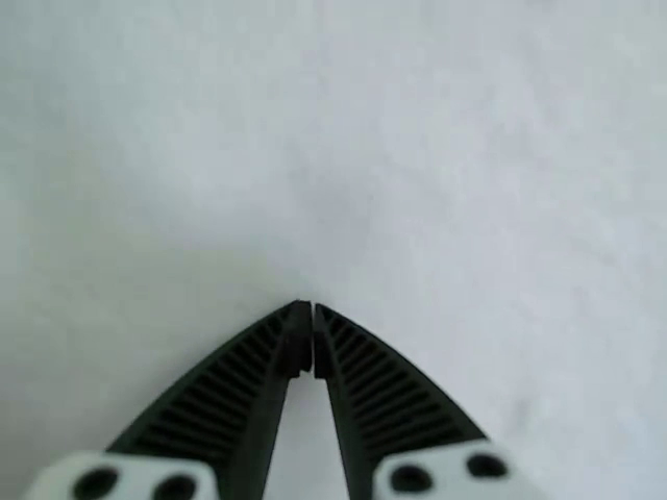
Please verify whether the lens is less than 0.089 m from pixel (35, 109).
no
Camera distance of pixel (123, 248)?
0.137 m
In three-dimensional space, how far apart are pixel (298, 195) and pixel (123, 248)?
0.053 m
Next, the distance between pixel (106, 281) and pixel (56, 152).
0.039 m
